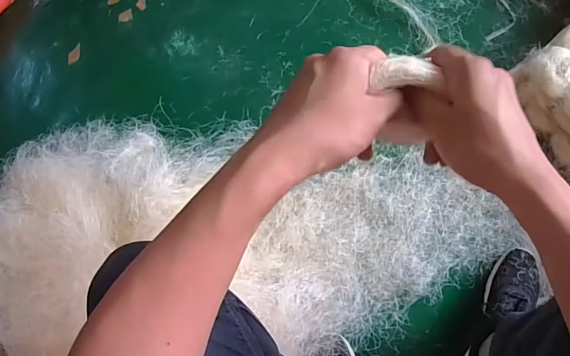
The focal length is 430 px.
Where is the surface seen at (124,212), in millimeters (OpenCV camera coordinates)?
(-274, 55, 687)

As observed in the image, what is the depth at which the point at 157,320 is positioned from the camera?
0.243m

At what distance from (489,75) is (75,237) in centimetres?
65.4

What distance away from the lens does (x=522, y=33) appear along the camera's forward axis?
33.40 inches

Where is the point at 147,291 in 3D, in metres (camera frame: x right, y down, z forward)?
(-0.086, 0.067, 0.244)

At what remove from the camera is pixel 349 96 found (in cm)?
27.9

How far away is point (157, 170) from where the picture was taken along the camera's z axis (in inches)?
29.27

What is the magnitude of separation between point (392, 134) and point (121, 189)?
531mm

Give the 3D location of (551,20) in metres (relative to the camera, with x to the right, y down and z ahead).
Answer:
(0.638, -0.411, 0.851)

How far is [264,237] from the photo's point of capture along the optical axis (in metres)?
0.767

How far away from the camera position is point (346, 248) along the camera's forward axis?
781mm

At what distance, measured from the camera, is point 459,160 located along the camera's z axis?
0.891 feet

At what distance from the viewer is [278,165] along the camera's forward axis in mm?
265

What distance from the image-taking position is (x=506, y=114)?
252 mm

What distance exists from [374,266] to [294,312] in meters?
0.172
